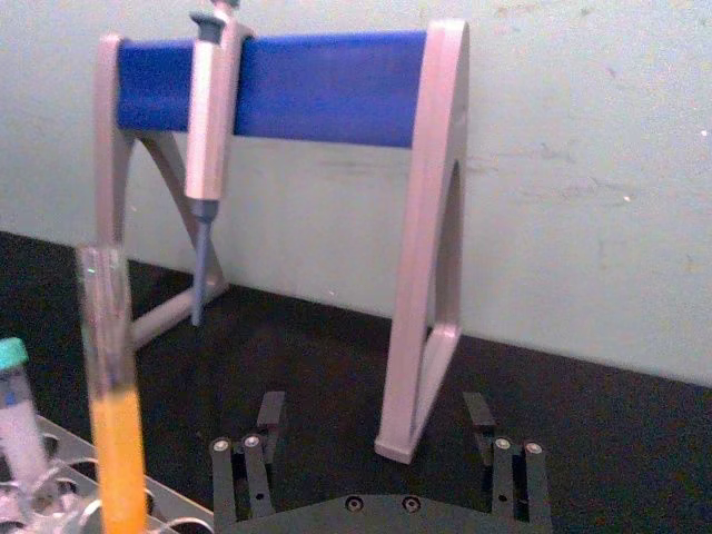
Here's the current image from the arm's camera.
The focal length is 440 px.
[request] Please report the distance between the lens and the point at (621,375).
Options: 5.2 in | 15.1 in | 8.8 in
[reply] 15.1 in
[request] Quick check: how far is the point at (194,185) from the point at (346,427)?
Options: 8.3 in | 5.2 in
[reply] 8.3 in
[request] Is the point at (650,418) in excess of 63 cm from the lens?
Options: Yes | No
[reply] No
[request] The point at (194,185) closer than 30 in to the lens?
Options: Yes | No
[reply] Yes
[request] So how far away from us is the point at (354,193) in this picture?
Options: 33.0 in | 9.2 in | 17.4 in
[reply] 17.4 in
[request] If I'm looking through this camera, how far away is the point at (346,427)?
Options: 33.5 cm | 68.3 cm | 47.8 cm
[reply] 33.5 cm
